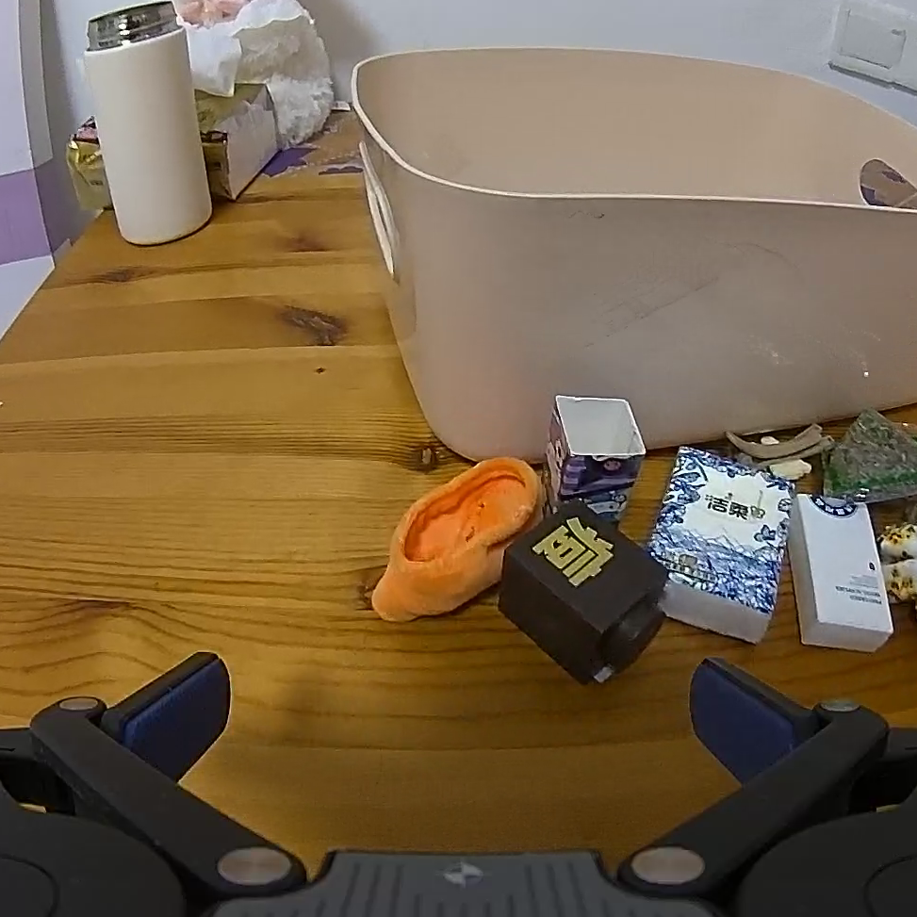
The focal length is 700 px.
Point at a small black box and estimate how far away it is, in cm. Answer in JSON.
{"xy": [580, 585], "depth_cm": 19.4}
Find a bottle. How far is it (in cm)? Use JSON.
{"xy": [139, 49], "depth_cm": 30.5}
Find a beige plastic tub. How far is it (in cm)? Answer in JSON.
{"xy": [658, 232], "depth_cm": 18.4}
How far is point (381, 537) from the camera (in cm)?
24.4
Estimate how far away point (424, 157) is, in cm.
34.1
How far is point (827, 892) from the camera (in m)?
0.050
